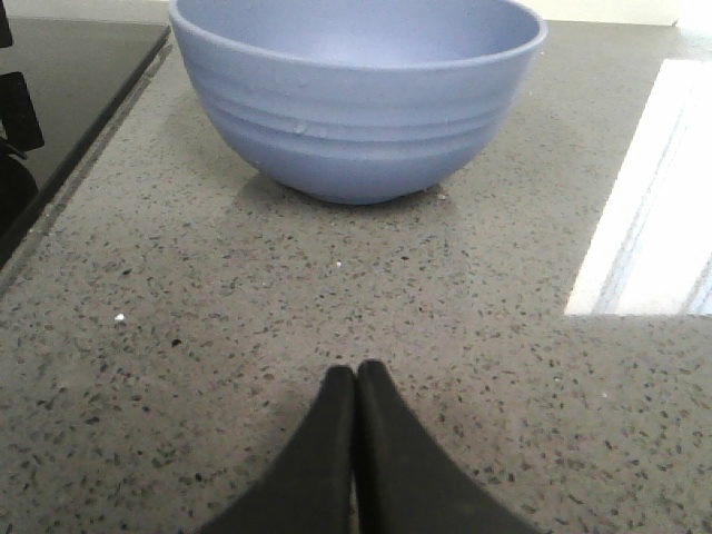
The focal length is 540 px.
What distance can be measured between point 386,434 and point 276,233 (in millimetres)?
146

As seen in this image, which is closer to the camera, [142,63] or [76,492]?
[76,492]

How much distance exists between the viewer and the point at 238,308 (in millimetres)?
184

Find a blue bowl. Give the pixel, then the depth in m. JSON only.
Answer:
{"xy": [356, 96], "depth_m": 0.173}

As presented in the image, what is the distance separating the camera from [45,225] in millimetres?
215

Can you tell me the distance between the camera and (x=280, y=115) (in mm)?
184

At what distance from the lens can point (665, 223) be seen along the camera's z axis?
0.247 m

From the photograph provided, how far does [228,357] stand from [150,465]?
38mm

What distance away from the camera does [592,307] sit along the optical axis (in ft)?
0.645

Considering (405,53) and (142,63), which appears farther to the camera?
(142,63)

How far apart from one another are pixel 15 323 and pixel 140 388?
5.2cm

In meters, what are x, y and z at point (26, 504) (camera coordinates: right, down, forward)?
(-0.077, 0.058, 0.127)

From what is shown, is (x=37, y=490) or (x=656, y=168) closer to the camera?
(x=37, y=490)

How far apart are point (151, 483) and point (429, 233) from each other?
0.139 m

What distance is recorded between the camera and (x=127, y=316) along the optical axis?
0.177 metres

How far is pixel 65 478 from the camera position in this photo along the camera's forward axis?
0.435 feet

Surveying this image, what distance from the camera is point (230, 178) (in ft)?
0.832

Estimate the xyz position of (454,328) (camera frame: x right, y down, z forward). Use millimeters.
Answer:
(32, 25, 183)
